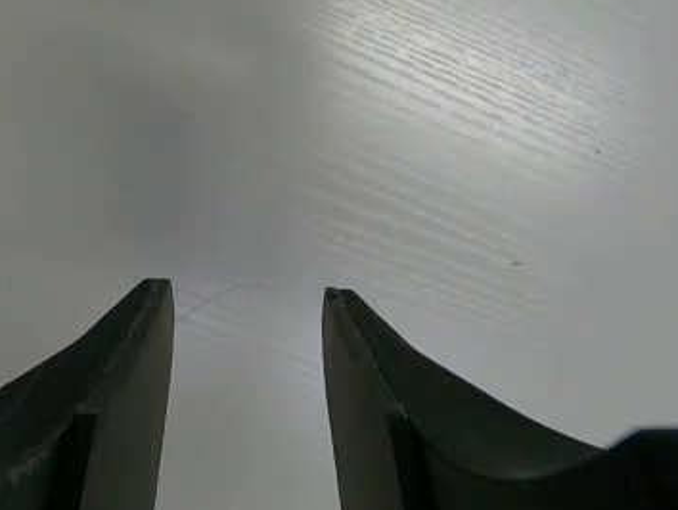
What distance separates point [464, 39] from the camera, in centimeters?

About 26 centimeters from the camera.

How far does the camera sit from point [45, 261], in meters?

About 0.27 meters.

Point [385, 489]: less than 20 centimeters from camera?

yes

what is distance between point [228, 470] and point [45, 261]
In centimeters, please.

Straight line: 11 centimeters.

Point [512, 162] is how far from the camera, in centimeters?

It's roughly 27 centimeters from the lens.

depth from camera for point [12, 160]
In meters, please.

It's 0.26 meters away.

